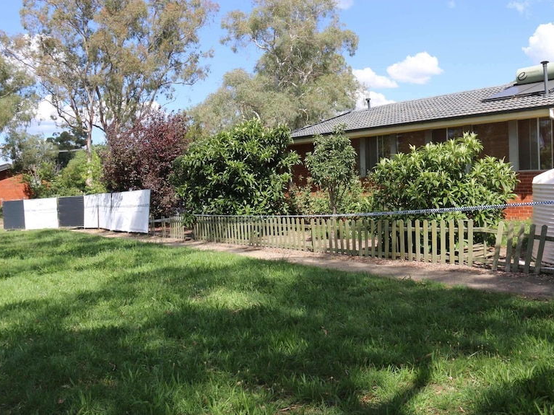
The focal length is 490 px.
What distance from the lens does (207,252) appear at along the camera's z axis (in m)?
9.82

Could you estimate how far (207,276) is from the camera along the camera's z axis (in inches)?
280

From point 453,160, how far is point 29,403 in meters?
7.49

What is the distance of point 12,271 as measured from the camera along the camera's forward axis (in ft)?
28.2

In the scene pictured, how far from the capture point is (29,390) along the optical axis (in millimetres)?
3502

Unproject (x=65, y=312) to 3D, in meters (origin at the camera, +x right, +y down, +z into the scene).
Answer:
(-2.36, 1.18, 5.53)

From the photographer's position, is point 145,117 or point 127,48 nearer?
point 145,117

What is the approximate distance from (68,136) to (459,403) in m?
75.7

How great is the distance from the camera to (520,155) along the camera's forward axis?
13.6 metres

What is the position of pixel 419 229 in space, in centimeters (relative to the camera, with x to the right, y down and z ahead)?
(241, 38, 824)

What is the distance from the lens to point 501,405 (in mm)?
2954

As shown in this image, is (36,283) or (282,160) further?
(282,160)

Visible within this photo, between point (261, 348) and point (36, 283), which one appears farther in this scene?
point (36, 283)

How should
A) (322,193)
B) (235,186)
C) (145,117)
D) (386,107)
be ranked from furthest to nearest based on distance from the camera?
(386,107) → (145,117) → (322,193) → (235,186)

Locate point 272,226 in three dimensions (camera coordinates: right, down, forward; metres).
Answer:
(-0.10, 0.44, 11.08)

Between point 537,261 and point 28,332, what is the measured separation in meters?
6.35

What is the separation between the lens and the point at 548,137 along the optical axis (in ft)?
42.9

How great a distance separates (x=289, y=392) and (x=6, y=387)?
2.06 m

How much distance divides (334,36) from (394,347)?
41852mm

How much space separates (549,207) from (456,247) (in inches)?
60.9

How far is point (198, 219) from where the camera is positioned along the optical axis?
44.1 feet

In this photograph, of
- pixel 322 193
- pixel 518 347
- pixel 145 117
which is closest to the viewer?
pixel 518 347

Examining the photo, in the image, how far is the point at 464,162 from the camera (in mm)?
8759
